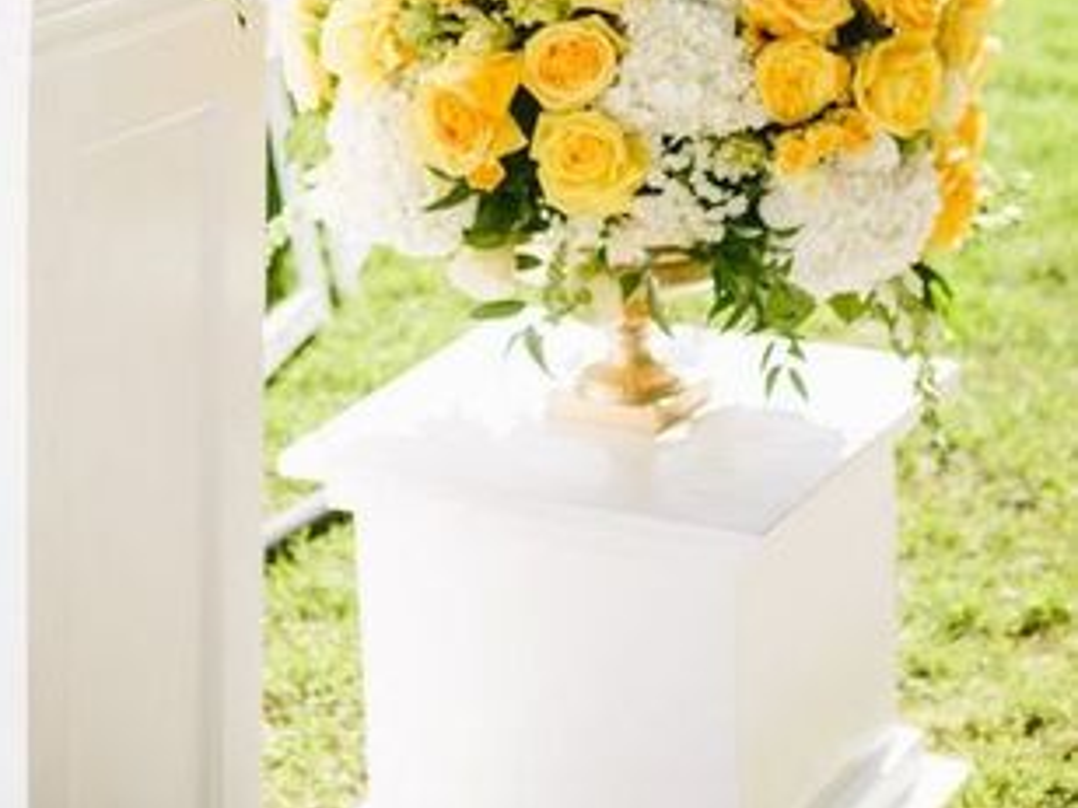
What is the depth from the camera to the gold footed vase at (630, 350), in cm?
419.1
